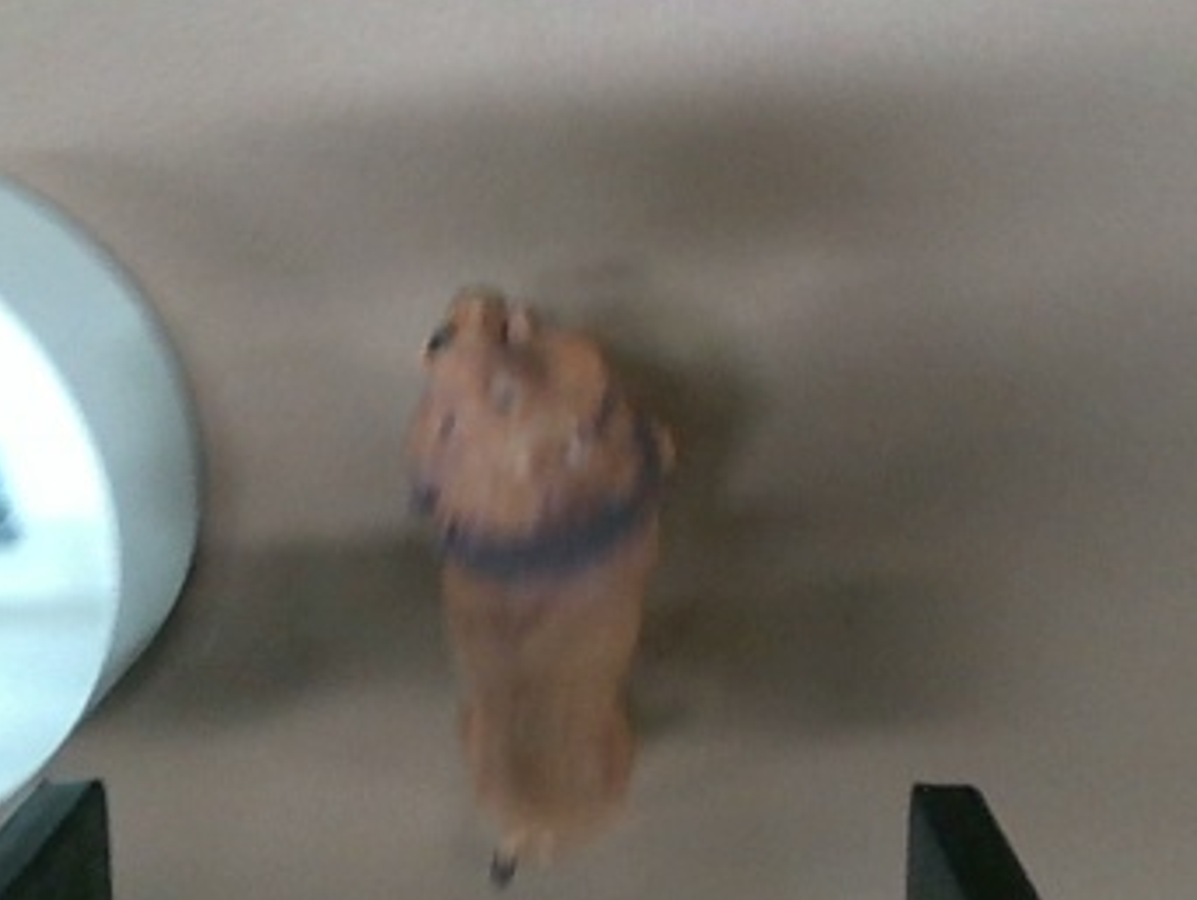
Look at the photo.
Q1. Tell me the width of the lion statue in the real world. In centimeters, please. No need to be exact.
A1. 3

Q2. Give me the range from the camera to the lion statue. In centimeters, please. No need to be exact.
A2. 17

